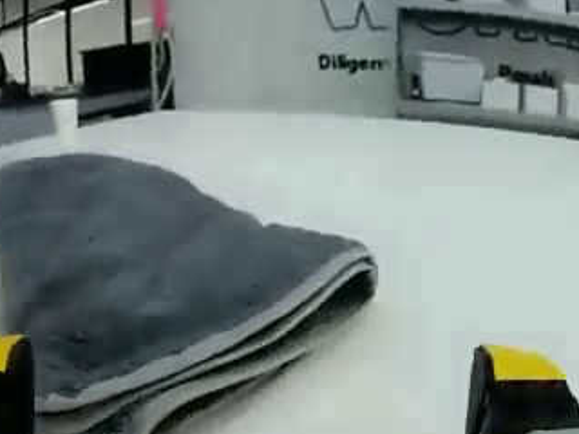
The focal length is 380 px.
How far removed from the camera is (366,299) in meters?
0.216

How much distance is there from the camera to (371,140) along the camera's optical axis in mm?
721

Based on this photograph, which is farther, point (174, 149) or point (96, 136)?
point (96, 136)

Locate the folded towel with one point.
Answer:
(147, 264)

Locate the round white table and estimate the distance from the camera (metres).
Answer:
(547,264), 0.256 metres

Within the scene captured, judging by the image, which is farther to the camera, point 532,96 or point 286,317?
point 532,96

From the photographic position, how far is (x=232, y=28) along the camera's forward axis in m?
2.596

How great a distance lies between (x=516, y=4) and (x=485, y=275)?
6.954 feet

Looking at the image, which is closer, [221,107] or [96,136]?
[96,136]

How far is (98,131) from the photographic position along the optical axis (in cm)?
84.1

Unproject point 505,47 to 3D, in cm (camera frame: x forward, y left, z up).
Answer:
(213.4, -152.0, 108.6)

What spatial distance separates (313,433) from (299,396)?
22mm

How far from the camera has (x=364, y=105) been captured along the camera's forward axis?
8.538ft

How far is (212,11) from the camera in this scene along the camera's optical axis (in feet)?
8.405

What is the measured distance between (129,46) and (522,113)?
3.489 meters

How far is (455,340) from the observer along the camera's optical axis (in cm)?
18.9

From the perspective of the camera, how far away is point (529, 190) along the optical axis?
428 millimetres

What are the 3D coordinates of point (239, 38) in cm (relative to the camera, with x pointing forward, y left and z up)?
(261.9, 34.9, 132.4)
